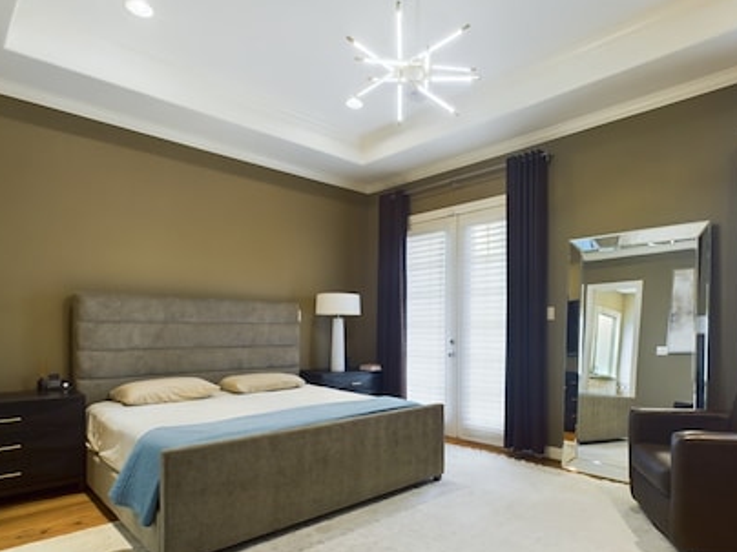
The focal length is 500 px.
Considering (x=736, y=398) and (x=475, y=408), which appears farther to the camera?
(x=475, y=408)

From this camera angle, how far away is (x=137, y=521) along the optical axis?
2.58 m

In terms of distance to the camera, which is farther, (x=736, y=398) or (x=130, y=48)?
(x=130, y=48)

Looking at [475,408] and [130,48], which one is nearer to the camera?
[130,48]

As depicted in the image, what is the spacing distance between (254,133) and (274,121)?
0.23 metres

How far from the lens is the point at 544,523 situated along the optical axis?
8.95ft

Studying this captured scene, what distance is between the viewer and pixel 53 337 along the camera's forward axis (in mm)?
4014

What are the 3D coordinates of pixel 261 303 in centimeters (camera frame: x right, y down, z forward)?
(-101, 30, 496)

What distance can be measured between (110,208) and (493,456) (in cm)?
390

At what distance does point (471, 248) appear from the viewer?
5.10 metres

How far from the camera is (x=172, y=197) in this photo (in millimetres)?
4696

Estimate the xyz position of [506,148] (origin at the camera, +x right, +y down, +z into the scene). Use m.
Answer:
(1.35, -1.19, 4.79)

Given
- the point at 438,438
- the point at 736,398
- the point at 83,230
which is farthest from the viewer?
the point at 83,230

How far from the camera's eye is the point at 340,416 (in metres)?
3.11

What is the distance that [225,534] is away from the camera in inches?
97.3

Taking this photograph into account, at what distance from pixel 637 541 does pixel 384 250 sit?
3.94m

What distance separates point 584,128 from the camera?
421 centimetres

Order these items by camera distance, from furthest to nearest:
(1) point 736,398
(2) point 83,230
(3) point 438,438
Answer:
(2) point 83,230, (3) point 438,438, (1) point 736,398

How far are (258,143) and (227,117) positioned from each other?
1.62 feet

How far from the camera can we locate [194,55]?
400cm

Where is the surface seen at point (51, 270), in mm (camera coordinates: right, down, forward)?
(-2396, -6, 4068)

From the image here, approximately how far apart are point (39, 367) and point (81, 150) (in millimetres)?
1725

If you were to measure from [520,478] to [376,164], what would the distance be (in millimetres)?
3490
